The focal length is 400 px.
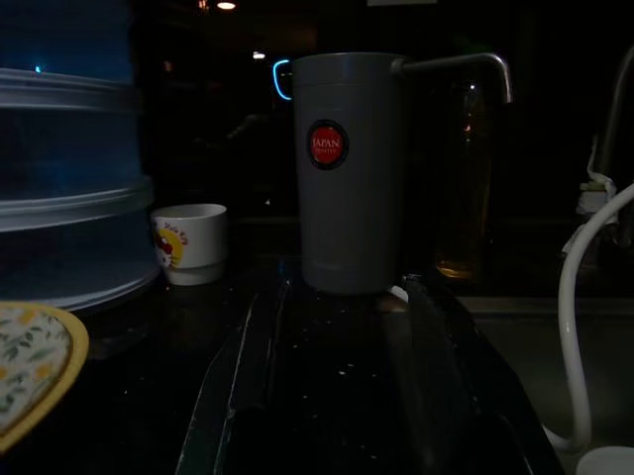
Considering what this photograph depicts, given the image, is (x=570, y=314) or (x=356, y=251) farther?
(x=356, y=251)

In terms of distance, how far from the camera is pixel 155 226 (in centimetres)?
44.2

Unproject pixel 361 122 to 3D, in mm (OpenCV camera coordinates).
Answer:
(42, -102, 380)

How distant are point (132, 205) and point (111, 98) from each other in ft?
0.339

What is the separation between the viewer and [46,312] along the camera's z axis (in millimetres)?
287

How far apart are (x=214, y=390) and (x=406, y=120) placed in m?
0.374

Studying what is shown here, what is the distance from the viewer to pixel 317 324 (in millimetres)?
373

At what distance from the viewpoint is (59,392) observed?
213 millimetres

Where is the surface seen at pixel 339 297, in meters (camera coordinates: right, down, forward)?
(0.024, 0.072, 0.430)

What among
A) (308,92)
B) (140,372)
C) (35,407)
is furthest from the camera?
(308,92)

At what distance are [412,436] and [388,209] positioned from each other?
9.00 inches

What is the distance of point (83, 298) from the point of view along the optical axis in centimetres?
38.3

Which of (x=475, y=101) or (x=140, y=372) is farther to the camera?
(x=475, y=101)

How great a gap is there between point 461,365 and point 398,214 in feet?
1.198

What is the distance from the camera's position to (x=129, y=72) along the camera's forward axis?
470 millimetres

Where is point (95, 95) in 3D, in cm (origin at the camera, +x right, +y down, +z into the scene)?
(-19.9, -12.1, 36.2)

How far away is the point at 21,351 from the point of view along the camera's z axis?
0.257 m

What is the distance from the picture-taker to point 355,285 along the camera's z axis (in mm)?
427

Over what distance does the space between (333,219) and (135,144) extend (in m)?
0.273

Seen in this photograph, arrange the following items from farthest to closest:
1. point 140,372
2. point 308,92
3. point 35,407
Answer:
1. point 308,92
2. point 140,372
3. point 35,407

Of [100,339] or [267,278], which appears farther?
[267,278]

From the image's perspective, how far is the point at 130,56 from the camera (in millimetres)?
469
